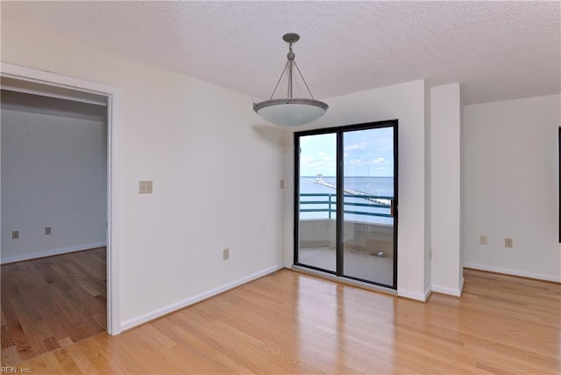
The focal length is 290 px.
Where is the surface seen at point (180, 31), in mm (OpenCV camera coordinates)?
(-724, -1126, 2061)

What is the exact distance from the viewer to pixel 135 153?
2.54 meters

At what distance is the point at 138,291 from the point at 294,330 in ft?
4.74

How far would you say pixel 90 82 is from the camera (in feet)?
7.47

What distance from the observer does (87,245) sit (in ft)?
17.7

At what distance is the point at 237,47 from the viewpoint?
7.62 ft

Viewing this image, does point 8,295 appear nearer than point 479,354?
No

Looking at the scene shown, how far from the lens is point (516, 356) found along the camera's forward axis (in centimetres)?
211

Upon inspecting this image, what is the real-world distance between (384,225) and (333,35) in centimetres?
218

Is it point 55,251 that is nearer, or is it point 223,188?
point 223,188

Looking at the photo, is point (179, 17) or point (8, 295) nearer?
point (179, 17)

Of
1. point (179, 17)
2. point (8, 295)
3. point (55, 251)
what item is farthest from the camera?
point (55, 251)

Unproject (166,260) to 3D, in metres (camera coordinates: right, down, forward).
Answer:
(-1.12, 0.71, 2.80)

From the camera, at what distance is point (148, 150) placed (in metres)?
2.64

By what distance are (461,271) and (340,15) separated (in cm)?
314

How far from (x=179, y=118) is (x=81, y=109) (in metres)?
2.74

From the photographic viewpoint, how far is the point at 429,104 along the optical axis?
3264mm

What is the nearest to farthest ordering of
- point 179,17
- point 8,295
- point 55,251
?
point 179,17
point 8,295
point 55,251

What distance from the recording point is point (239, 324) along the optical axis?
2586 millimetres

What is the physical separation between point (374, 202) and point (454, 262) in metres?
1.10

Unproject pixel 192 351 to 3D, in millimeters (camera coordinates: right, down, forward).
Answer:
(-674, 1253, 2184)

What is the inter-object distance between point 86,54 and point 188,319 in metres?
2.43

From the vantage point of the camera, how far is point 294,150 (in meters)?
4.11
